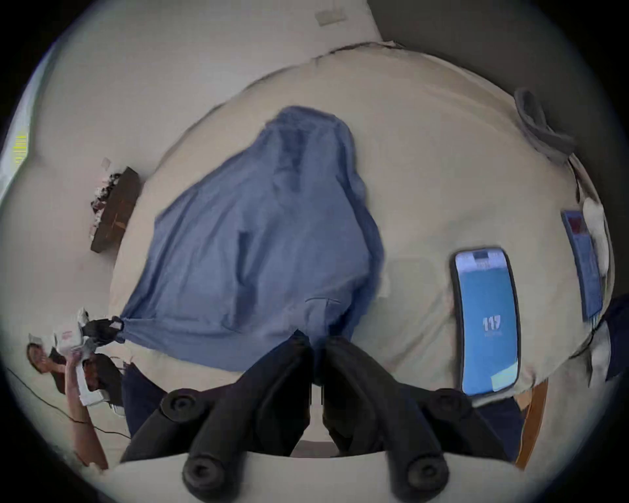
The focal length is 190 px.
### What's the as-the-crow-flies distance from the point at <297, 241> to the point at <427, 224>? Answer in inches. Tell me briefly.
As the crow flies, the point at <297, 241> to the point at <427, 224> is 6.1 in.

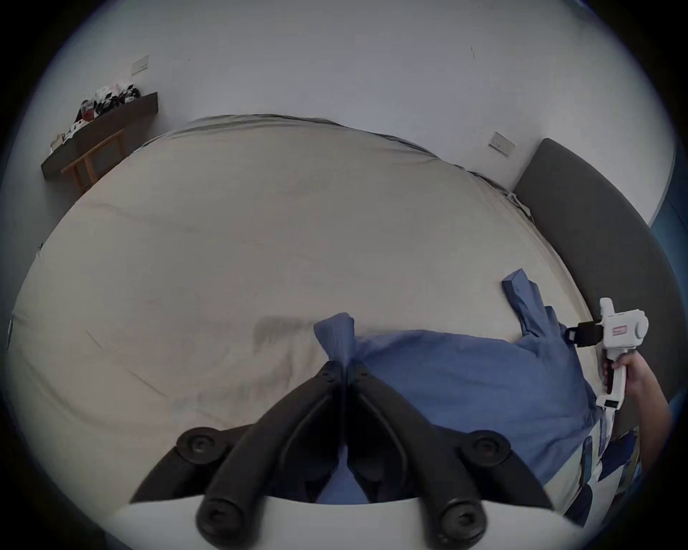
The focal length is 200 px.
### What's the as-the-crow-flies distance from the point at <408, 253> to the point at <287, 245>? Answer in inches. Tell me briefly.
As the crow flies, the point at <408, 253> to the point at <287, 245> is 7.5 in.

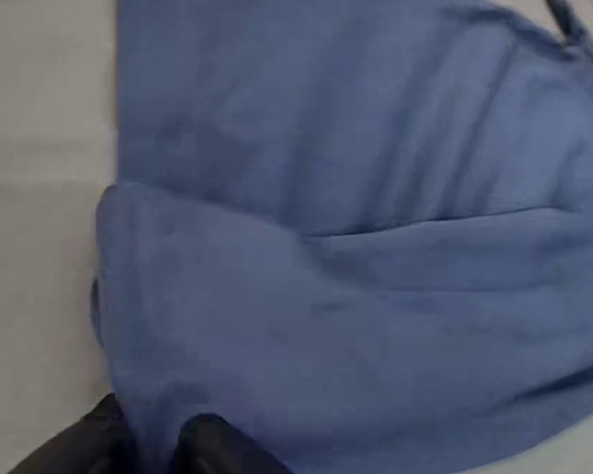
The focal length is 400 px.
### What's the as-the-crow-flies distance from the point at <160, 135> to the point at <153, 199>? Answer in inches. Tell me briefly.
As the crow flies, the point at <160, 135> to the point at <153, 199> is 1.0 in.

